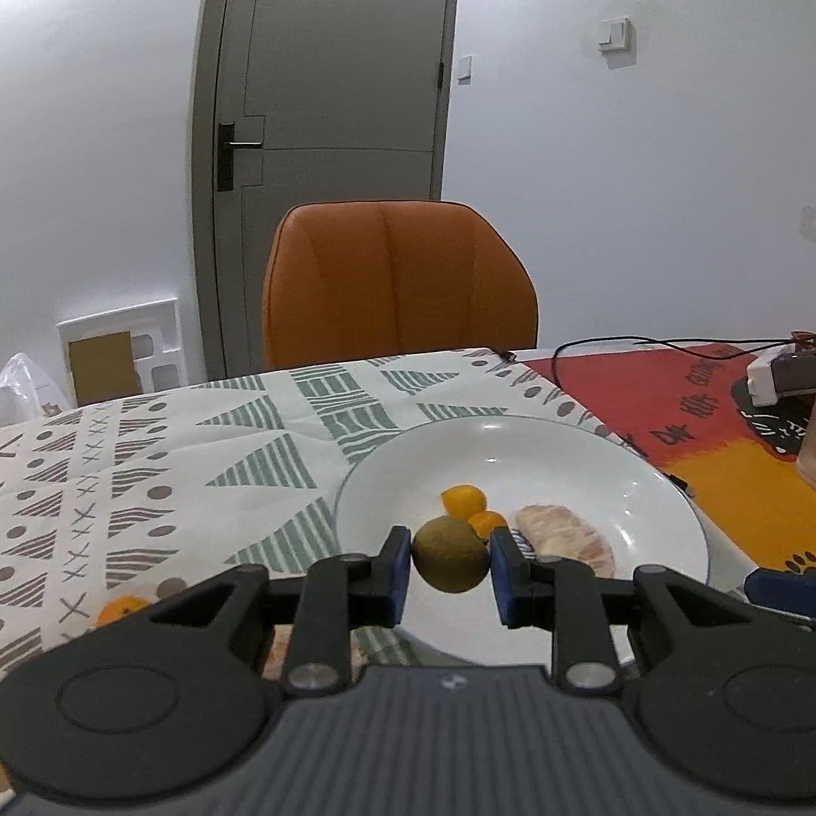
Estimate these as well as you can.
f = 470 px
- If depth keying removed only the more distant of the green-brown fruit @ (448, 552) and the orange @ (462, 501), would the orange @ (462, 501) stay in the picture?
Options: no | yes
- no
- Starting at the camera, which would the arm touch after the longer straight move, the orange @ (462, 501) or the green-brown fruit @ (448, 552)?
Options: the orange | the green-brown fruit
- the orange
